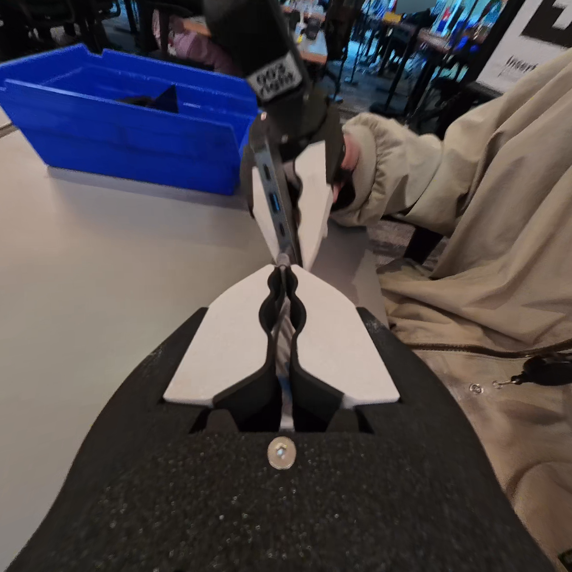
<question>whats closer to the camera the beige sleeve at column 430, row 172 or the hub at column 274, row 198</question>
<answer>The hub.</answer>
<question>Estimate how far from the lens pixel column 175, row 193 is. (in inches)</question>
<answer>13.7 inches.</answer>
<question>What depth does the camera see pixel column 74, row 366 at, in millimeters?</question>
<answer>193 millimeters.</answer>
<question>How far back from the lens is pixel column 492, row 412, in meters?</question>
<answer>0.221 meters.</answer>
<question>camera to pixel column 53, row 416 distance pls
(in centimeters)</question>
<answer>17.2 centimeters.</answer>
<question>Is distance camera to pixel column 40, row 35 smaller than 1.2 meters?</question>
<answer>No.</answer>
